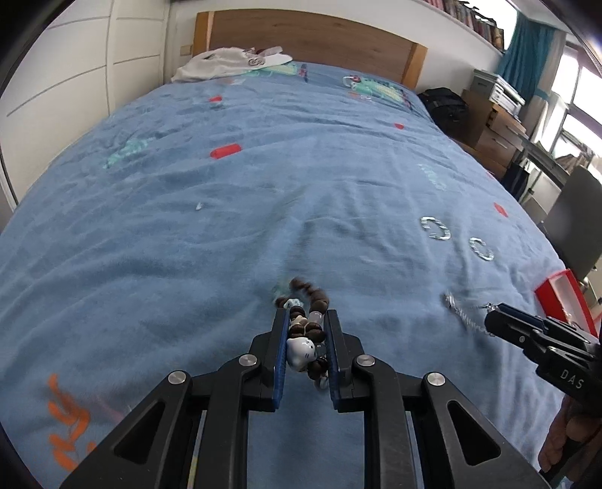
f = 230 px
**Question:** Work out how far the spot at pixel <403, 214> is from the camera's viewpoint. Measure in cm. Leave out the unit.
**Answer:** 25.0

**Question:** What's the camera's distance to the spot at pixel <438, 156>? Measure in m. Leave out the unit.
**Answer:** 0.470

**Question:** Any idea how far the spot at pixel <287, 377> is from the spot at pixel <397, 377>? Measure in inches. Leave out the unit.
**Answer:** 3.0

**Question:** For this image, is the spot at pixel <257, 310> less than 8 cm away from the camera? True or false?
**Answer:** false

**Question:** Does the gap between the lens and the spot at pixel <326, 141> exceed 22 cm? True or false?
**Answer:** true

